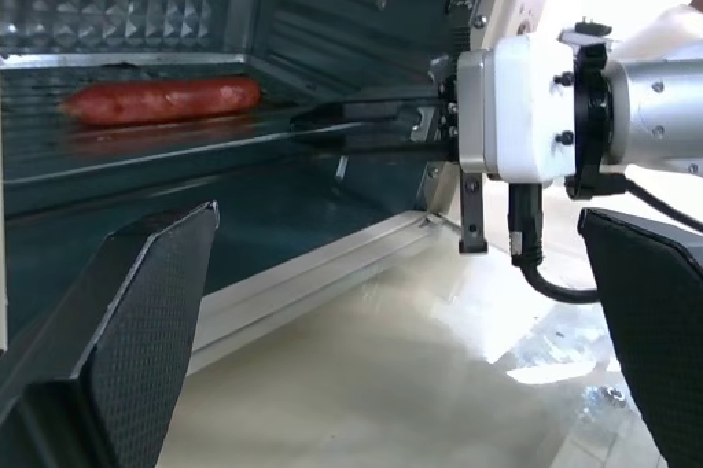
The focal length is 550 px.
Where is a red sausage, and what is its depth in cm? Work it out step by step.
Pixel: (157, 100)
Endpoints: (61, 107), (259, 98)
Size in pixels = sqrt((259 - 61)^2 + (107 - 98)^2) = 198 px
True size ≈ 11.6 cm
Distance from the camera = focal length * true size / size in pixels = 550 * 11.6 / 198 = 32.2 cm
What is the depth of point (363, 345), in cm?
26.4
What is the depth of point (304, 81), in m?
0.419
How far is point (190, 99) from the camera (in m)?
0.319
